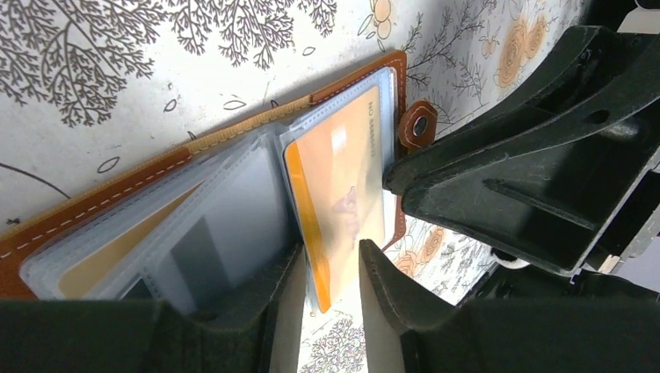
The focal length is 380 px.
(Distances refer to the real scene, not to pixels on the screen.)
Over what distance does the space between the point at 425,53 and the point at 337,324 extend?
0.484 feet

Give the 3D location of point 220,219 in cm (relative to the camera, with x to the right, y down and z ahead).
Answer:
(-3.1, 1.0, 10.8)

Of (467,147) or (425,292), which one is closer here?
(425,292)

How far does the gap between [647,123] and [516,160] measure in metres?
0.048

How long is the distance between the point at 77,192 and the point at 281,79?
6.6 cm

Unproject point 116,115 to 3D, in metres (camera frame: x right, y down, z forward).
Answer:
(-0.051, -0.017, 0.092)

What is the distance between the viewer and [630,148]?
0.141 metres

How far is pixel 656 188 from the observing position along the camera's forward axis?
0.147 m

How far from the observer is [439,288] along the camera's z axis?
1.026 ft

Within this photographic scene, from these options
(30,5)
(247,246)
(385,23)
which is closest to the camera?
(30,5)

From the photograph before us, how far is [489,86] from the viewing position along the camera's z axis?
24.7 centimetres

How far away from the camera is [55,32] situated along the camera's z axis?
0.258 ft

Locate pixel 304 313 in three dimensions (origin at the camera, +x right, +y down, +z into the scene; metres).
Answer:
(-0.012, 0.061, 0.179)

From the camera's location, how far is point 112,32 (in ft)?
0.282

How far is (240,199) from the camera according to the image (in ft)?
0.367

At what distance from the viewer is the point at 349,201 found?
154 mm

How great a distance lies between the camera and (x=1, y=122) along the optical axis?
0.077m

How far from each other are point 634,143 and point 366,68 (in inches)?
4.20

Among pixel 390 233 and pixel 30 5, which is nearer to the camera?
pixel 30 5

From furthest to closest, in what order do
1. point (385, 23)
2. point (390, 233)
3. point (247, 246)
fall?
point (390, 233)
point (385, 23)
point (247, 246)

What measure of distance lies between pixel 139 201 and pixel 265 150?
1.47 inches
